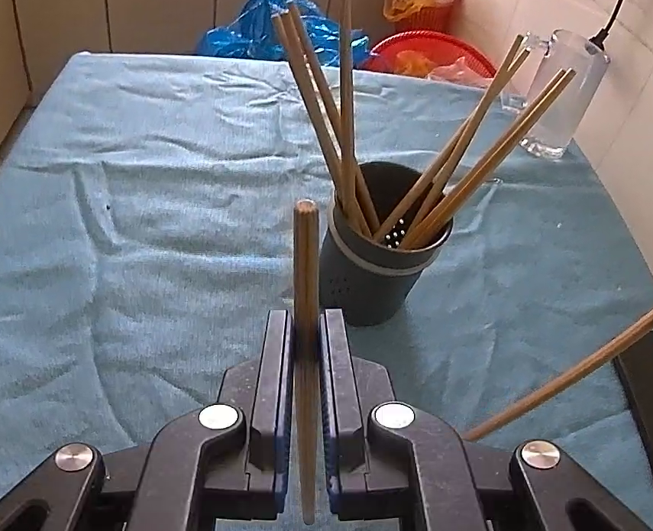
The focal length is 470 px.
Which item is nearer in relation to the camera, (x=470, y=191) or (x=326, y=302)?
(x=470, y=191)

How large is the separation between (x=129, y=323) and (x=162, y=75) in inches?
13.44

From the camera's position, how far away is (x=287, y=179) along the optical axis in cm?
44.4

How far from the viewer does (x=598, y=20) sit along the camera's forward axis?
0.642 metres

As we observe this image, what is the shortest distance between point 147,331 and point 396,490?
0.287 m

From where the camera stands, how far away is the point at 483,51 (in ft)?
3.488

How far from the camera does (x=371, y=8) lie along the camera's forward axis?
1356 mm

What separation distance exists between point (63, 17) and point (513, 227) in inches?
60.52

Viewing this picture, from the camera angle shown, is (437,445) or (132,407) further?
(132,407)

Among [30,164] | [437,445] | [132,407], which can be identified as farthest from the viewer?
[30,164]

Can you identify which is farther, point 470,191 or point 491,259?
point 491,259

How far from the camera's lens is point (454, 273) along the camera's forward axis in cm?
40.9

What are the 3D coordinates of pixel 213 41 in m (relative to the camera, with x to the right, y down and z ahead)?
(-0.207, -0.405, 0.770)

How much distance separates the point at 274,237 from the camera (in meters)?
0.398

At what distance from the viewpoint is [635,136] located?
605 mm

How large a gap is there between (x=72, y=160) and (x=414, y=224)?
1.086 ft

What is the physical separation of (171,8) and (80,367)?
1.362 meters

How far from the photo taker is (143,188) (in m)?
0.404

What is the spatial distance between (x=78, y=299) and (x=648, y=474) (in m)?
0.491

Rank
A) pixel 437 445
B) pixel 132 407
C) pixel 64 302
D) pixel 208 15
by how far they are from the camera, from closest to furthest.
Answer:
pixel 437 445
pixel 132 407
pixel 64 302
pixel 208 15

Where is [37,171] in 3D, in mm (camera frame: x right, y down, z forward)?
(-281, -84, 389)

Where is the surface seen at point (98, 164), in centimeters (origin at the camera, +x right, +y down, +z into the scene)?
(-22.1, -9.3, 40.8)

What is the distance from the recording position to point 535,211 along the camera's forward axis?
48.2 cm
